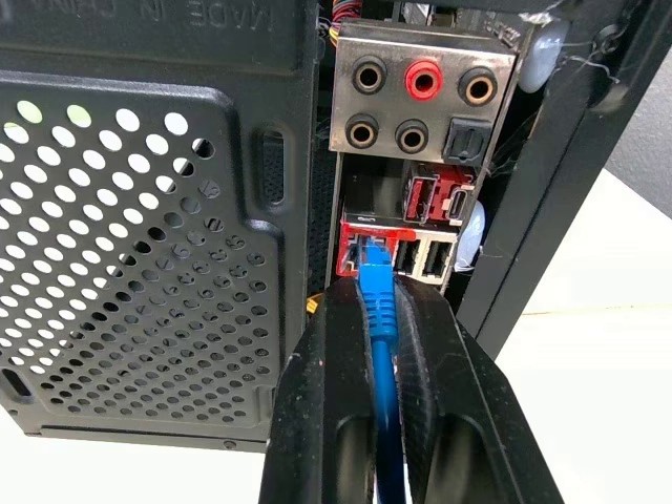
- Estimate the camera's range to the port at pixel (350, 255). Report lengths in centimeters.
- I'd estimate 11.7 cm.
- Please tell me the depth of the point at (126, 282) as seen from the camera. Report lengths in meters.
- About 0.121 m.
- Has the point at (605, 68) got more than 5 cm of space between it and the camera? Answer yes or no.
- Yes.
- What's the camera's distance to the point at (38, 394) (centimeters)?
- It's 16.0 cm away.
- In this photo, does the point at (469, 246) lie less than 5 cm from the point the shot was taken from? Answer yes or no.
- No.
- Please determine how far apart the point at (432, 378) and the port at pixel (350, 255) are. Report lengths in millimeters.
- About 60 mm.
